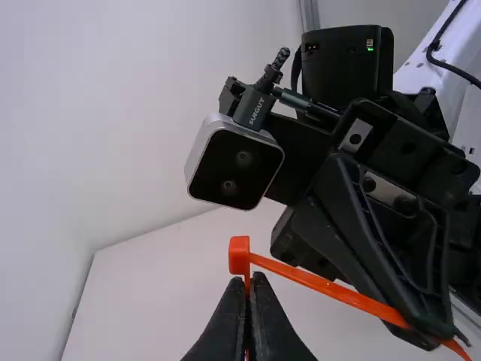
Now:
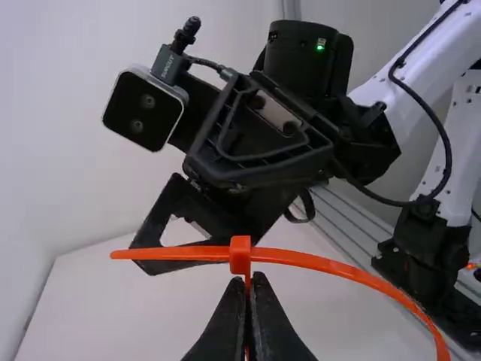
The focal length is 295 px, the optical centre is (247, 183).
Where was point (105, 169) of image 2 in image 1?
[135, 169]
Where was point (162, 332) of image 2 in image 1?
[196, 319]
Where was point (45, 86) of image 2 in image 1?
[78, 93]
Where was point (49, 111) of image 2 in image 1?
[82, 117]
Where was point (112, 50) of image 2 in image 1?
[137, 55]
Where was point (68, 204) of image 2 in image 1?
[103, 203]
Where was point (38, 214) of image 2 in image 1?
[77, 214]
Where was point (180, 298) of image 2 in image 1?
[211, 288]
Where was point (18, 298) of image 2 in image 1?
[65, 290]
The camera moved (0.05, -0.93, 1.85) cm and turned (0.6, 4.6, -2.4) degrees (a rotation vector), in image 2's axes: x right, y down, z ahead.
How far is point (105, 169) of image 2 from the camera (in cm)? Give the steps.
In image 1: (135, 169)
Lens distortion: small
With the camera's turn undone = (135, 169) rotated by (-0.6, -4.6, 2.4) degrees = (108, 166)
Disparity in x = 108 - 105 = 3 px, too small to triangulate
Estimated depth: about 79.4 cm
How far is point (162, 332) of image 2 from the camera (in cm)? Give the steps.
In image 1: (196, 319)
Lens distortion: small
With the camera's turn undone = (196, 319) rotated by (-0.6, -4.6, 2.4) degrees = (165, 322)
Disparity in y = 322 - 332 = -10 px
Pixels from centre = 322 - 183 = 139 px
Depth = (focal length * move down - pixels from centre * move ahead) / disparity = (295 * (-0.93) - 139 * 1.85) / (-10) = (-274.35 - 257.15) / (-10) = -531.5 / (-10) = 53.1 cm
